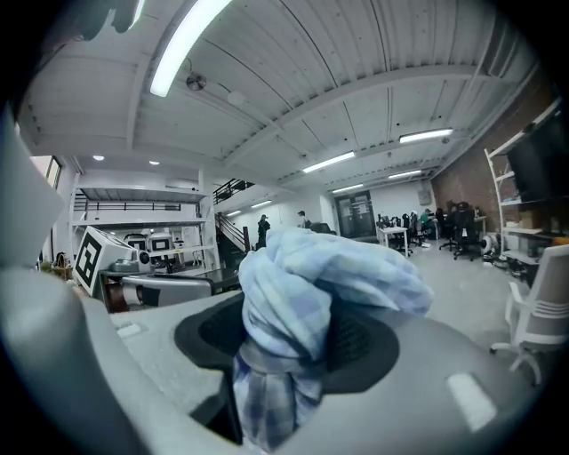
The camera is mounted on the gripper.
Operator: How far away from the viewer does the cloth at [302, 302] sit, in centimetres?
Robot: approx. 7.7 cm
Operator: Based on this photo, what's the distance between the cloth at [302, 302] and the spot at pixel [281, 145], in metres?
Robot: approx. 3.104 m
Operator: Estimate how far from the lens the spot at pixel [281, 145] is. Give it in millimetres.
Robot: approx. 2598 mm
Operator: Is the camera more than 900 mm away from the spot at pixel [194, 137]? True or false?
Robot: true
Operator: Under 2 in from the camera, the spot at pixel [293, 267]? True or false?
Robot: false
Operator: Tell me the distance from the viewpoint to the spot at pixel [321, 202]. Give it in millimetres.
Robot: approx. 4596 mm
